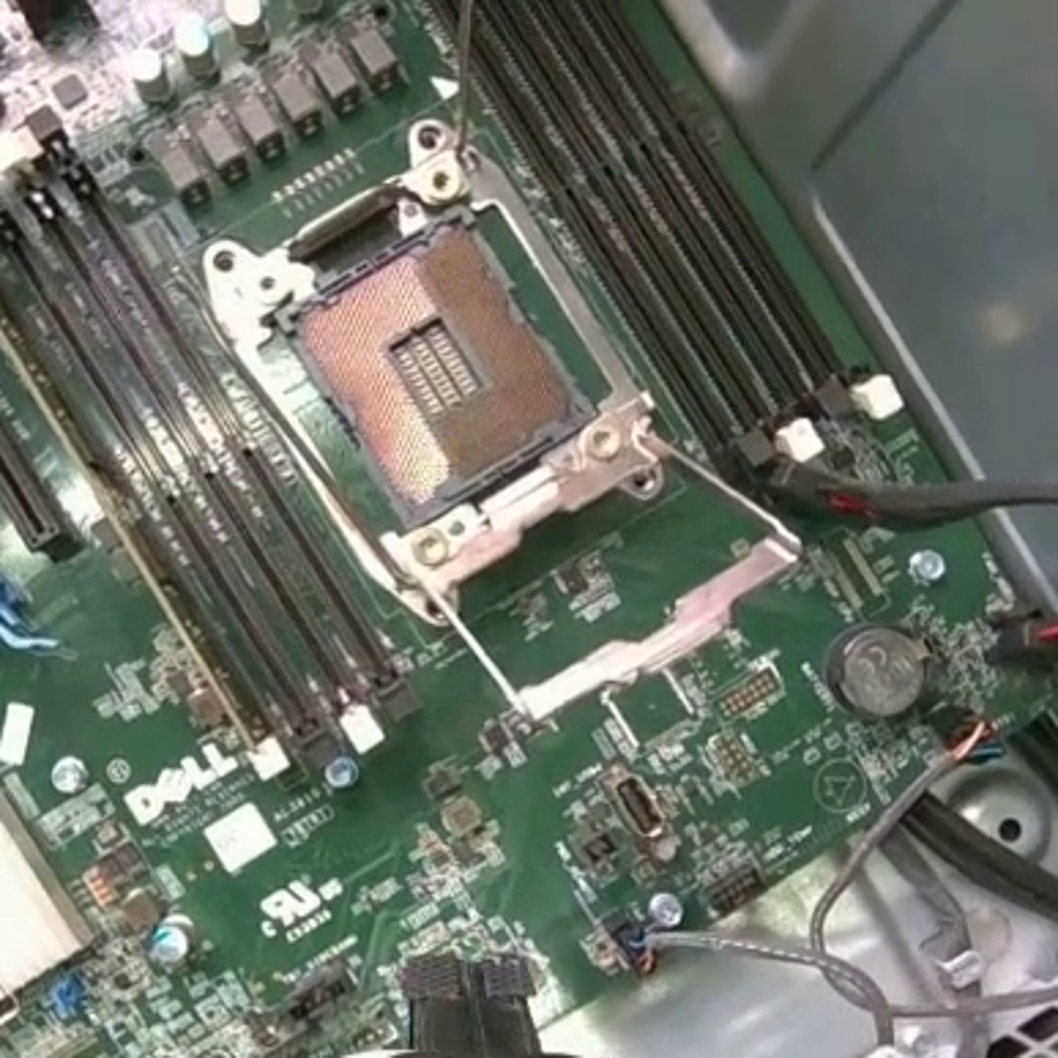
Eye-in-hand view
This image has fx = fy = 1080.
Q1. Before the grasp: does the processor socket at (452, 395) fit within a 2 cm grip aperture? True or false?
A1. false

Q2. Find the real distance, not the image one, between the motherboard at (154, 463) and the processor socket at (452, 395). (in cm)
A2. 7.0

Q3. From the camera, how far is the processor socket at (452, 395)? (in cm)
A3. 24.9

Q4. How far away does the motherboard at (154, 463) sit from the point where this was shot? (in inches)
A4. 9.7

